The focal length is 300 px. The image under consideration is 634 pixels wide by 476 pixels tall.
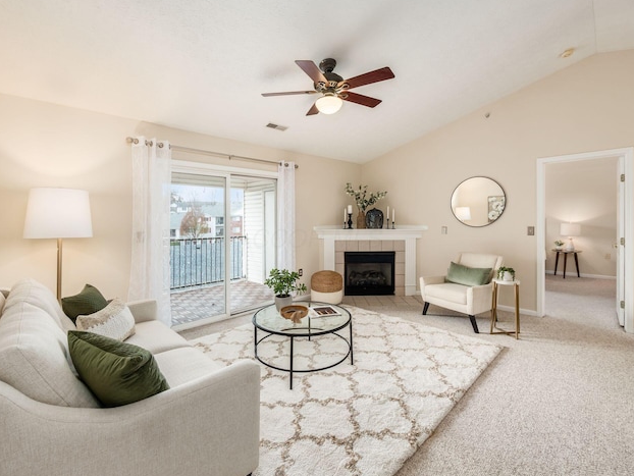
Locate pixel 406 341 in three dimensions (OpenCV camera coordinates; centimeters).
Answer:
(93, 108, 314)

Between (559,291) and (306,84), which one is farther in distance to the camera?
(559,291)

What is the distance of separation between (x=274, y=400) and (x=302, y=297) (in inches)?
112

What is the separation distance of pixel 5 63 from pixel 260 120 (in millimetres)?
2157

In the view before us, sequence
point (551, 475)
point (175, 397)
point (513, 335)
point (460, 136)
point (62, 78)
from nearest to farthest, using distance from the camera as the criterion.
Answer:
point (175, 397) < point (551, 475) < point (62, 78) < point (513, 335) < point (460, 136)

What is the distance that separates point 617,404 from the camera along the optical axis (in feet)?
6.83

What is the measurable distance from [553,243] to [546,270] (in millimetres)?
682

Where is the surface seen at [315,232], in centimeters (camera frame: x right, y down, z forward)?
(-3, -9, 512)

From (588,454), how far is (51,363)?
2596 mm

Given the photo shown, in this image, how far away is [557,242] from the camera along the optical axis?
22.2 feet

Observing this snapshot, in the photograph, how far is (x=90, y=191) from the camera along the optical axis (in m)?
2.92

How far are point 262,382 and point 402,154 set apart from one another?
4.34 metres

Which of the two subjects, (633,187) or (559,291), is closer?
(633,187)

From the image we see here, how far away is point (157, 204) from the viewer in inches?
129

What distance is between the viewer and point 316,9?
2208mm

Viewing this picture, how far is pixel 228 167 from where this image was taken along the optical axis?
13.0 feet

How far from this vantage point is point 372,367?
2.60 meters

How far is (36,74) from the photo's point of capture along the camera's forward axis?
7.72ft

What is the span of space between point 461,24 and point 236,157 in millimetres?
2812

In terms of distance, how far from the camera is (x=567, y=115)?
3.71 m

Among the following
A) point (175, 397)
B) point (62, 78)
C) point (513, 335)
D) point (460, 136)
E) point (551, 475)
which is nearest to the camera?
point (175, 397)

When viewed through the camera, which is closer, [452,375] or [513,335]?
[452,375]

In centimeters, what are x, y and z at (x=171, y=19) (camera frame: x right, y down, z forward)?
(-101, -151, 210)
